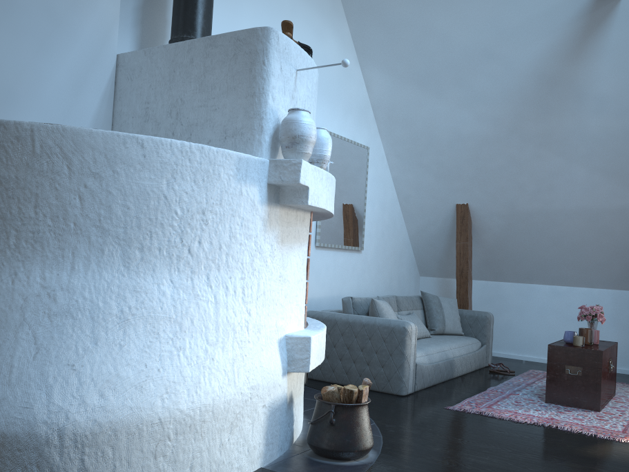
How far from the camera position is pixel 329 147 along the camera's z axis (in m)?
3.51

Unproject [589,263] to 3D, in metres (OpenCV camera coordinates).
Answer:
(3.17, 0.32, 7.04)

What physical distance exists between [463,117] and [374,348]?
9.53 ft

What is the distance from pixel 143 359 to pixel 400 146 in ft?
17.2

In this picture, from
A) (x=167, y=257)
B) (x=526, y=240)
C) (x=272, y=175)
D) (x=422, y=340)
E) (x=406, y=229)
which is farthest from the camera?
(x=406, y=229)

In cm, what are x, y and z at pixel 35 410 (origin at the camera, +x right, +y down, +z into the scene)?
(-102, 64, 223)

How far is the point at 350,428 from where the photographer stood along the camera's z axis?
3315 millimetres

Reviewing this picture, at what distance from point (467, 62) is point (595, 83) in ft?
4.05

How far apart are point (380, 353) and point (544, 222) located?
3.00 meters

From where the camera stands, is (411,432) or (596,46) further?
(596,46)

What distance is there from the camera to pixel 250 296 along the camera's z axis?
312 cm

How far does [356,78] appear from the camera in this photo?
6.82 m

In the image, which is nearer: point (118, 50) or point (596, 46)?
point (118, 50)

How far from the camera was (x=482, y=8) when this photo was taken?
19.2 feet

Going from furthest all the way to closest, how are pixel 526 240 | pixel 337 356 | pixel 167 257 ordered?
pixel 526 240, pixel 337 356, pixel 167 257

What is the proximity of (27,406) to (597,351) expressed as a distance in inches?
170

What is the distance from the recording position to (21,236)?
2.59 m

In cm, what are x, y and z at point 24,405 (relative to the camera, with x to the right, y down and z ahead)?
(-106, 62, 223)

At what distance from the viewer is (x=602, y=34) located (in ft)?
18.1

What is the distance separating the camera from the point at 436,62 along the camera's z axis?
21.1ft

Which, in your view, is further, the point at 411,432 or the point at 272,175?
the point at 411,432

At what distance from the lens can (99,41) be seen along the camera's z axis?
12.4 ft

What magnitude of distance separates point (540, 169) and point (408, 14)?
7.08 feet
